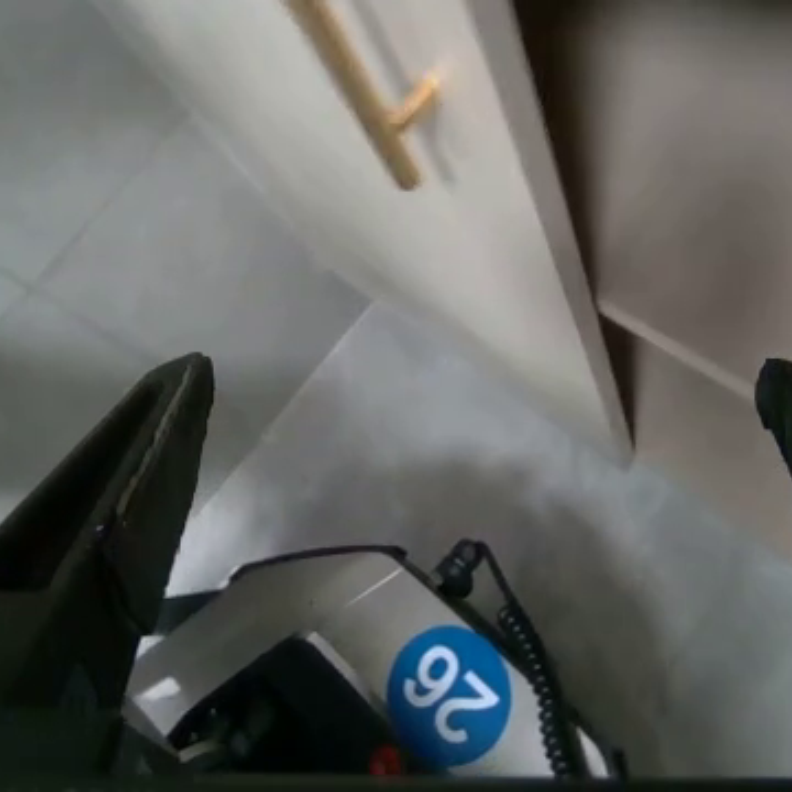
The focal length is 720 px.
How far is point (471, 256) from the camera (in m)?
0.401
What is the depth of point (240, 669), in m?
0.613
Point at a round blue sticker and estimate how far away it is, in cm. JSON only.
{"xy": [447, 685], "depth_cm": 57.7}
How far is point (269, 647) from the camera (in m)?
0.618
